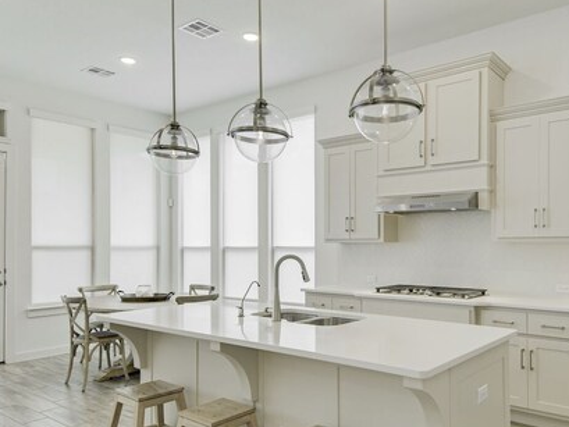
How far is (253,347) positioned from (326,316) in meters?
0.82

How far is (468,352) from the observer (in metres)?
1.93

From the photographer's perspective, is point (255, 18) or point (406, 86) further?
point (255, 18)

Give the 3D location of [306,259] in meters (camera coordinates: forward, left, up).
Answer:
(6.00, -0.28, -0.57)

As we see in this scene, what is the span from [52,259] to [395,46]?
4941mm

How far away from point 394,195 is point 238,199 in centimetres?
285

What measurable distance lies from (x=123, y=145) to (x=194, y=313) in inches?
188

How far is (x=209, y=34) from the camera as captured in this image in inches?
192

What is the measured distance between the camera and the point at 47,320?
652 cm

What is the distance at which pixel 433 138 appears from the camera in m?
4.27

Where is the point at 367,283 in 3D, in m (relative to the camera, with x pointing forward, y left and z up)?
(5.29, -0.92, -0.76)

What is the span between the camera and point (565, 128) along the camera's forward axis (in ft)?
11.8

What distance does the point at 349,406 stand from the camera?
88.3 inches

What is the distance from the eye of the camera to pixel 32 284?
6.46 m

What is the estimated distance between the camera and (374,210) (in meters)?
4.78

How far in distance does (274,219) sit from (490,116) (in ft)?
10.2

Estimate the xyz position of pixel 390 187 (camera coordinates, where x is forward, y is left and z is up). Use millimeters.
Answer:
(4591, -1003, 246)

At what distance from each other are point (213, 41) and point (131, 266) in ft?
12.4

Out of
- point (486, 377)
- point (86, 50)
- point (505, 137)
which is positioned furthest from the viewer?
point (86, 50)

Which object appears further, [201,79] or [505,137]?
[201,79]

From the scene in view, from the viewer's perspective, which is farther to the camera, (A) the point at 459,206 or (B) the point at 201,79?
(B) the point at 201,79

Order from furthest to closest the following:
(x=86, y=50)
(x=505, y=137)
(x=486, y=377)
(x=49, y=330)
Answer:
(x=49, y=330)
(x=86, y=50)
(x=505, y=137)
(x=486, y=377)

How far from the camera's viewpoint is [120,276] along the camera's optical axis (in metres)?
7.34
